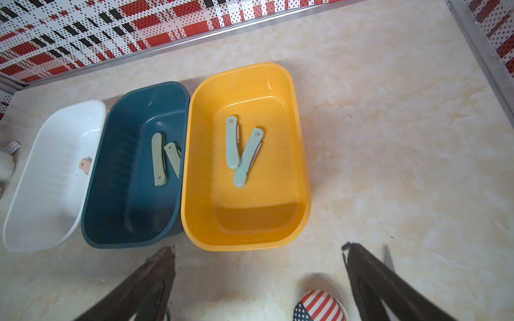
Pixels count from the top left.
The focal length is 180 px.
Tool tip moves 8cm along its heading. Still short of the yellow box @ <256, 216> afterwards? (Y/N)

Y.

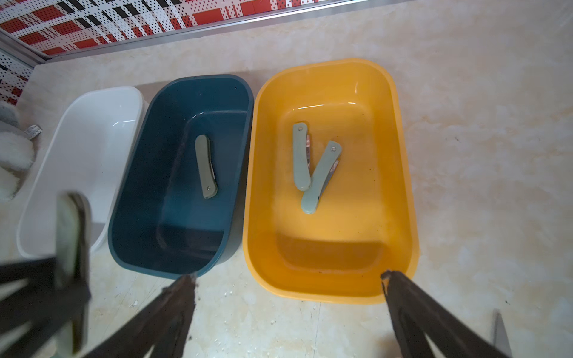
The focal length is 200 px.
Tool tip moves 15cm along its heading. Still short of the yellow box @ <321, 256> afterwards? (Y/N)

N.

